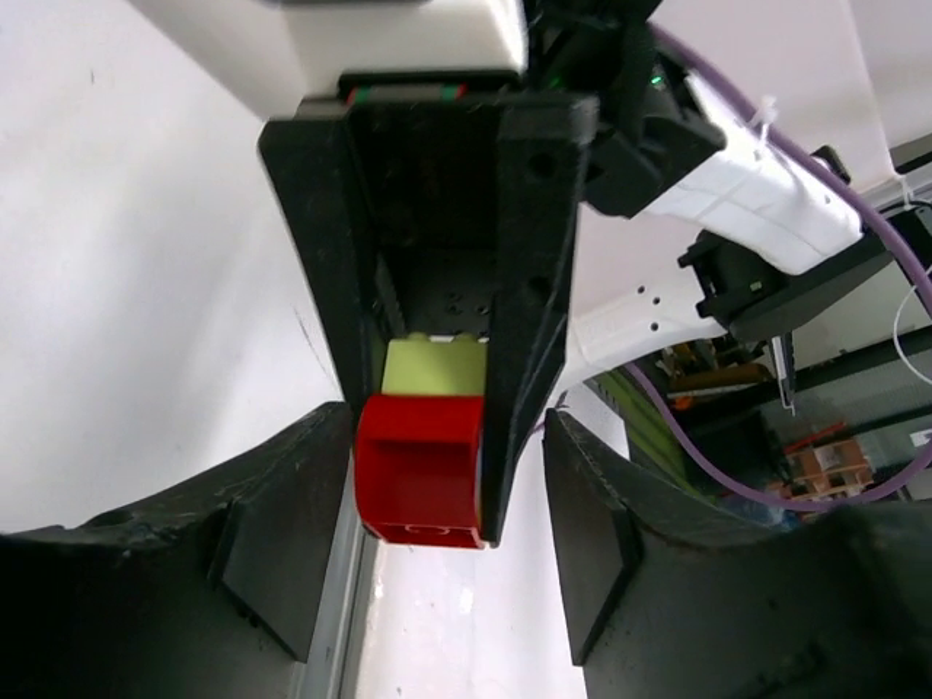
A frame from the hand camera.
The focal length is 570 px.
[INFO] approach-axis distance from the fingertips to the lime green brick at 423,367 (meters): 0.028
